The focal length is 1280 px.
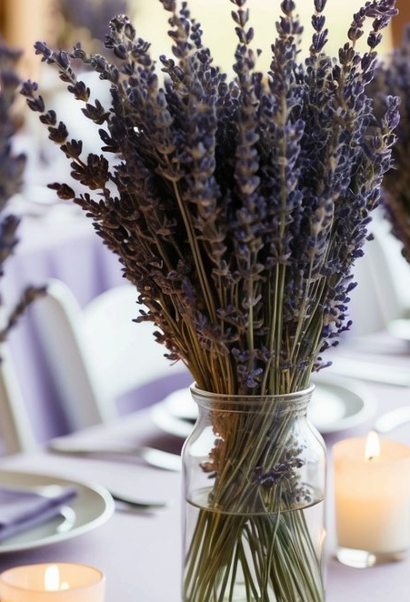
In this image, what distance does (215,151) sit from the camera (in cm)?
91

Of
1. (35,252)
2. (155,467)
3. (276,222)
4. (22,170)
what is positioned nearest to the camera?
(22,170)

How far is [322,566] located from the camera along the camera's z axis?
985mm

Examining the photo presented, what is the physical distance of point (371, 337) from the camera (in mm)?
2019

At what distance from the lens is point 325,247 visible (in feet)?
2.97

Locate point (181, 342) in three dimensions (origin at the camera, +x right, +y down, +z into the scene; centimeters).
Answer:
(-2, 3, 96)

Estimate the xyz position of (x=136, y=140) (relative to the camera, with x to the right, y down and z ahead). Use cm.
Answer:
(-5, -11, 92)

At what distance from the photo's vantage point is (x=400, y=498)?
1.14 metres

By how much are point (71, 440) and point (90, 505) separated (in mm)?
264

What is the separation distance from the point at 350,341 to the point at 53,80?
2.98 meters

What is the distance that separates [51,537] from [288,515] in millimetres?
286

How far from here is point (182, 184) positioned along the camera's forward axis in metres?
0.91

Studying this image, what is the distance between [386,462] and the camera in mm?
1153

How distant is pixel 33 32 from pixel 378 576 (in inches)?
214

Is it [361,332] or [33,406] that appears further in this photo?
[361,332]

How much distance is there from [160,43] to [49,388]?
4503mm

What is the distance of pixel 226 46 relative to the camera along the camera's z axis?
5.77 m

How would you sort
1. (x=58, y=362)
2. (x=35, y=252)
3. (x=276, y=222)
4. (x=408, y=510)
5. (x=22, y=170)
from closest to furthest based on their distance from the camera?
(x=22, y=170)
(x=276, y=222)
(x=408, y=510)
(x=58, y=362)
(x=35, y=252)

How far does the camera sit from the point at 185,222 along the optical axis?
0.91 metres

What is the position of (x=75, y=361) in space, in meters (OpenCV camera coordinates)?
(-0.19, 0.09, 1.93)

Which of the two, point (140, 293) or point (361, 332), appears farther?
point (361, 332)

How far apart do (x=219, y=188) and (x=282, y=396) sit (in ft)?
0.54

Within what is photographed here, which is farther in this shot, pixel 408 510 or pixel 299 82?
pixel 408 510
